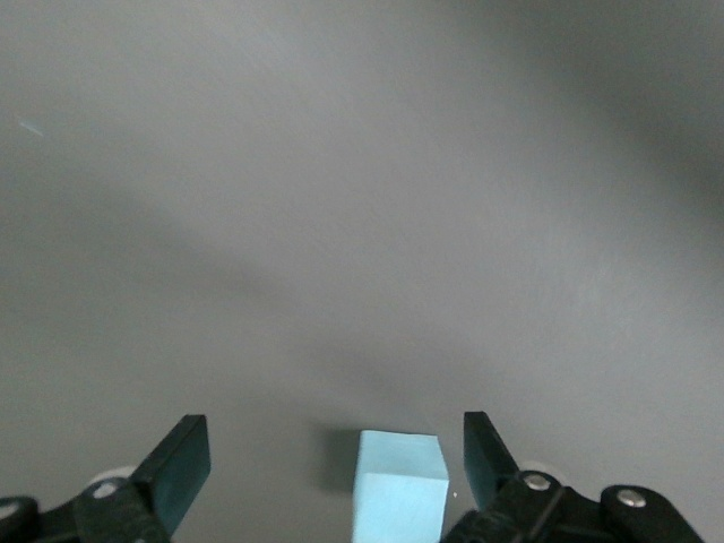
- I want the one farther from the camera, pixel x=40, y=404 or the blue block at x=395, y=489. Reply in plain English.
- Pixel x=40, y=404 is further away.
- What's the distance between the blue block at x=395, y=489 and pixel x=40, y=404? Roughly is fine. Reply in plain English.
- The distance is about 28 cm.
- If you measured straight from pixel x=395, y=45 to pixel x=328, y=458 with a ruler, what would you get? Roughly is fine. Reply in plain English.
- It comes to 32 cm.
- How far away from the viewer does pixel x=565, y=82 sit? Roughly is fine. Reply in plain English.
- Its depth is about 31 cm.
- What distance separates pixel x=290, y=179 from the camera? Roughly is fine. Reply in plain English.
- About 32 cm from the camera.
